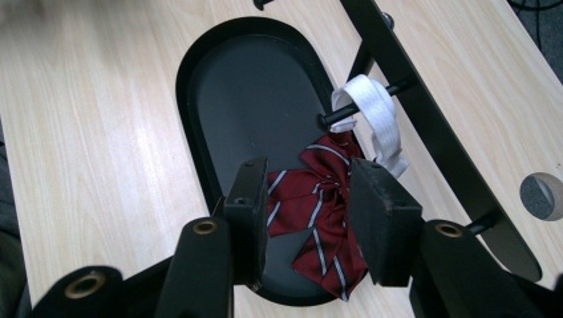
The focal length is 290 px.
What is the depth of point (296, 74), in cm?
32.8
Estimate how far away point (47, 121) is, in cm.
32.6
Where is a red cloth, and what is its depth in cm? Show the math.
Pixel: (307, 191)
Edges: (312, 144), (318, 282)
Span in the image = √((318 − 312)² + (282 − 144)²) = 138 px
Physical span ≈ 13.2 cm
Depth = focal length × physical span ÷ span in the image = 290 × 13.2 ÷ 138 = 27.7 cm
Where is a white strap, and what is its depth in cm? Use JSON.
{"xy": [363, 90], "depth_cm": 11.9}
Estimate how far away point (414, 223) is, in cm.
7.0
